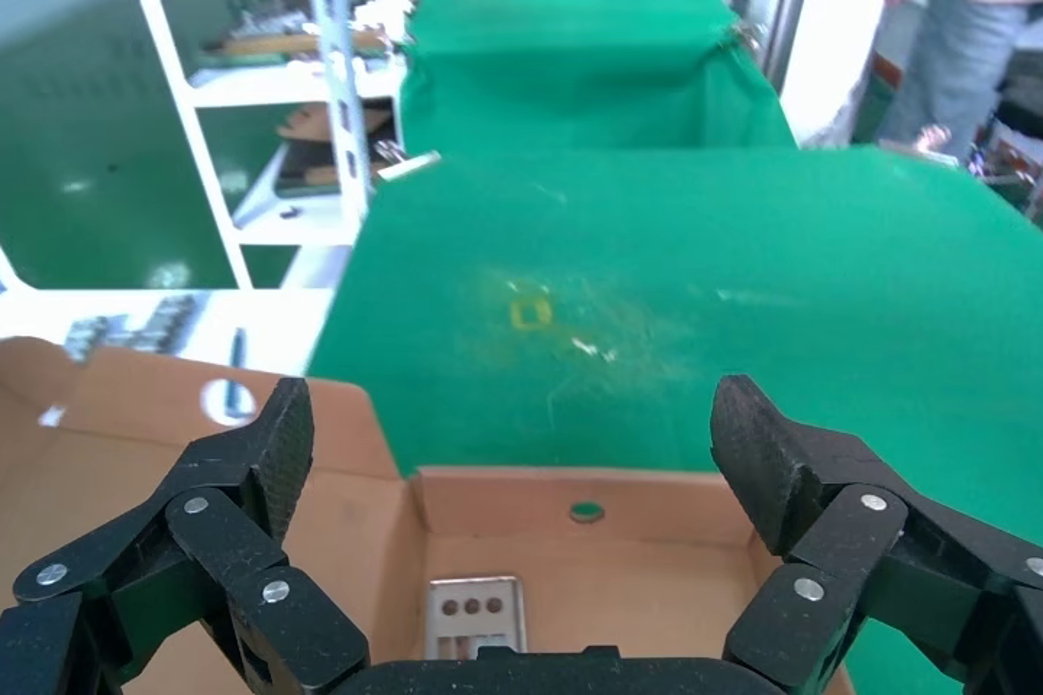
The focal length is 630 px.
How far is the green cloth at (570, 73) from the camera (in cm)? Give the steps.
Physical size ≈ 58.5 cm
Edge pixels: (408, 77), (757, 70)
Size in the image = √((757 - 408)² + (77 - 70)²) = 349 px
Distance from the camera = focal length × physical size / size in the image = 630 × 58.5 / 349 = 105.6 cm
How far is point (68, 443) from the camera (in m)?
0.296
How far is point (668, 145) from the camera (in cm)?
115.7
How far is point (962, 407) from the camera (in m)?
0.393
